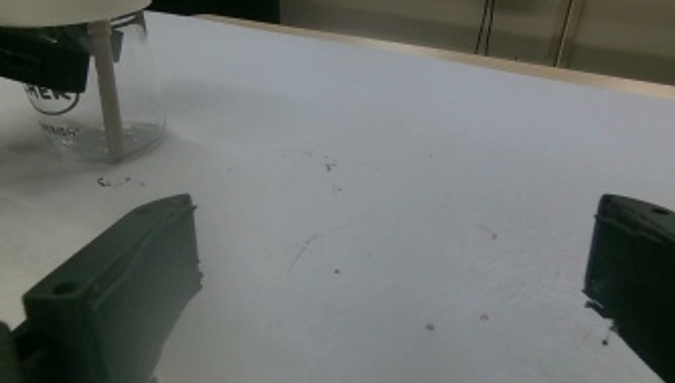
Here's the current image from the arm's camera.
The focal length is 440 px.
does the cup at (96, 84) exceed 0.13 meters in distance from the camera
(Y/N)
Y
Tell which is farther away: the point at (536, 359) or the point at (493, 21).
point at (493, 21)
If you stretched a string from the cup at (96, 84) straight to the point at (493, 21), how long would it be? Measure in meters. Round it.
1.42
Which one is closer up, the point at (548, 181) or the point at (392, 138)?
point at (548, 181)
